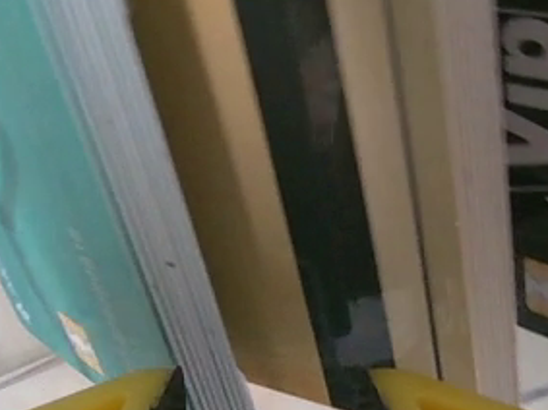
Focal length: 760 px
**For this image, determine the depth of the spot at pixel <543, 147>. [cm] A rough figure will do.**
Roughly 11 centimetres from the viewpoint.

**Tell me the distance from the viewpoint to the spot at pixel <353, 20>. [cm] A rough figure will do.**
It's about 8 centimetres away.

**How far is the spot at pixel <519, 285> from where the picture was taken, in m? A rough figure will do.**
Close to 0.12 metres.

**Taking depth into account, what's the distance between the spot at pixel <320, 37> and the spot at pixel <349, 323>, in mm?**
I get 45 millimetres.

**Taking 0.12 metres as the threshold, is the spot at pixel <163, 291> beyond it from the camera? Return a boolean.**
false

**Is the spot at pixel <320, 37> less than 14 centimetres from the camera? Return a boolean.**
true

